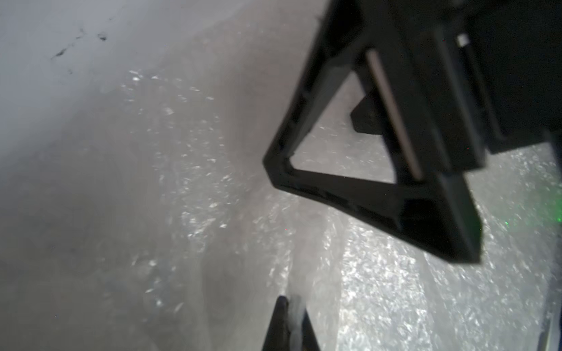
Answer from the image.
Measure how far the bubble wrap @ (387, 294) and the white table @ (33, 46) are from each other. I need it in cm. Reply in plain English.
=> In the real scene, the bubble wrap @ (387, 294) and the white table @ (33, 46) are separated by 28.8 centimetres, point to point.
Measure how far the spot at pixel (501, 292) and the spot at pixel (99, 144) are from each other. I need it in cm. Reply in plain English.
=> In the real scene, the spot at pixel (501, 292) and the spot at pixel (99, 144) are separated by 28.9 centimetres, point to point.
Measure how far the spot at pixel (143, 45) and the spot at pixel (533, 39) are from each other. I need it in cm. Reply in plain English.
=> In the real scene, the spot at pixel (143, 45) and the spot at pixel (533, 39) are separated by 20.9 centimetres, point to point.
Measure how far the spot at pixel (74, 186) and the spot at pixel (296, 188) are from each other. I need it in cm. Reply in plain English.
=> In the real scene, the spot at pixel (74, 186) and the spot at pixel (296, 188) are separated by 14.1 centimetres, point to point.
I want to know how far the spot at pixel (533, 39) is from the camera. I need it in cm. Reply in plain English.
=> From the viewpoint of this photo, the spot at pixel (533, 39) is 4.5 centimetres away.
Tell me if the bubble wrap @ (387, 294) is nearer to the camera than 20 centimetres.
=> Yes
